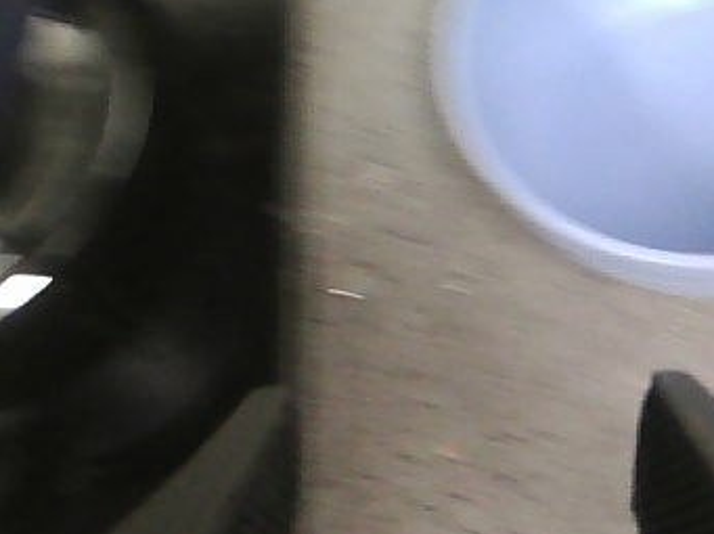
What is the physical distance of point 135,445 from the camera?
331 millimetres

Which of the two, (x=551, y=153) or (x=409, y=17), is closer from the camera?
(x=551, y=153)

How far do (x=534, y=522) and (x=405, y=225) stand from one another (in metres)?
0.11

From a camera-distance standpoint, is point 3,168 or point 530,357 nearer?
point 530,357

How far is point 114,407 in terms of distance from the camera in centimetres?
33.9

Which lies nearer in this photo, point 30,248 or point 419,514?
point 419,514

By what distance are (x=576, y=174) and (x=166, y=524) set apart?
24.8 cm

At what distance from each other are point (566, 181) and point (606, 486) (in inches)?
3.62

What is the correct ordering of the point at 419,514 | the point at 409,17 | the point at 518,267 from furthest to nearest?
the point at 409,17 > the point at 518,267 > the point at 419,514

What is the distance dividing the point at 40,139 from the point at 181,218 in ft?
0.21

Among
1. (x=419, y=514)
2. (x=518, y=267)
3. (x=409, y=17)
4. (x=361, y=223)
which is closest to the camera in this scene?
(x=419, y=514)

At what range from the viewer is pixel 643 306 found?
0.30m

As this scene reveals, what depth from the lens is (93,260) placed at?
1.202ft

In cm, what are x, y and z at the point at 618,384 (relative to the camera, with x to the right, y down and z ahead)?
(7.6, 3.4, 29.6)

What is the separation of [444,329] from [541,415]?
0.04m

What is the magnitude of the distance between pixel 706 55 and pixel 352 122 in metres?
0.13

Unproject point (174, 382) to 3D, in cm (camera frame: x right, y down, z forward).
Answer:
(-5.6, 3.6, 33.6)

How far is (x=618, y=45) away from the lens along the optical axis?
0.33 m

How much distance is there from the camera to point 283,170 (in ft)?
1.18

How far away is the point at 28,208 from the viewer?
0.38 meters

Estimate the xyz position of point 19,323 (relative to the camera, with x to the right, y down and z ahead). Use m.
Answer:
(-0.112, 0.018, 0.364)

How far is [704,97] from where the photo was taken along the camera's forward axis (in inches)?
12.44

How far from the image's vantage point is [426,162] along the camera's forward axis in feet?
1.15
